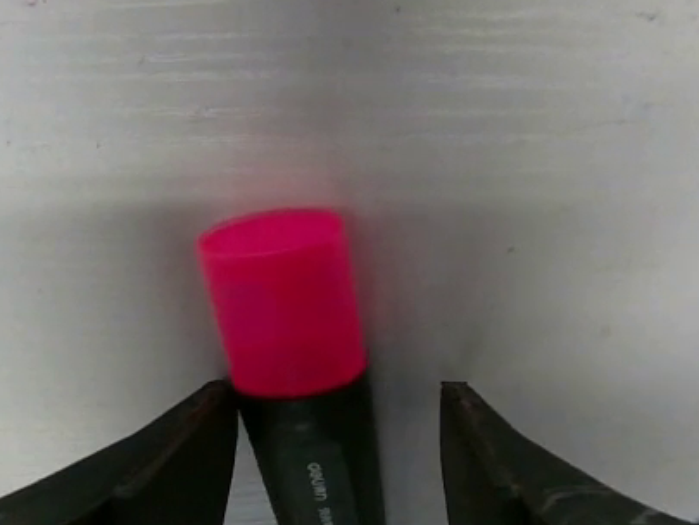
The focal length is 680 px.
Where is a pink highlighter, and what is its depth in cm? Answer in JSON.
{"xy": [278, 273], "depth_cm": 12.1}
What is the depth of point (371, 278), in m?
0.136
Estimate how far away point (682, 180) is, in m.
0.127
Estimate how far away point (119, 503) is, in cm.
7.9
